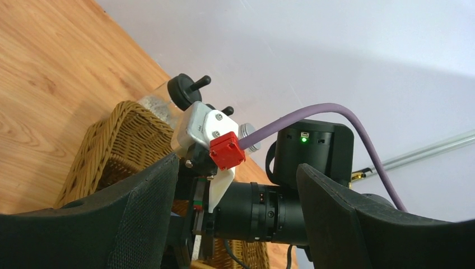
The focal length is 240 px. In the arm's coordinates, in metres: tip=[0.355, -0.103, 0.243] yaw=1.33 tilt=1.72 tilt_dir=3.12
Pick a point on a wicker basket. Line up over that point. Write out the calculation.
Wicker basket: pixel (126, 142)
Spot straight below the gripper: (33, 266)
Error right in the image: about 0.000 m
Error up in the image: about 0.183 m
Image right, in the arm's axes = (cos(yaw), sin(yaw)) = (cos(1.33), sin(1.33)) = (0.238, 0.971)
Image up, in the arm's axes = (-sin(yaw), cos(yaw)) = (-0.971, 0.238)
Move = error right * image right + error up * image up = 0.000 * (0.238, 0.971) + 0.183 * (-0.971, 0.238) = (-0.178, 0.044) m
Target = tip + move = (0.355, -0.103) + (-0.178, 0.044) = (0.177, -0.059) m
Distance to move = sqrt((-0.178)^2 + 0.044^2) = 0.183 m
Lined up before the move (within 0.02 m)? 0.183 >= 0.02, so no
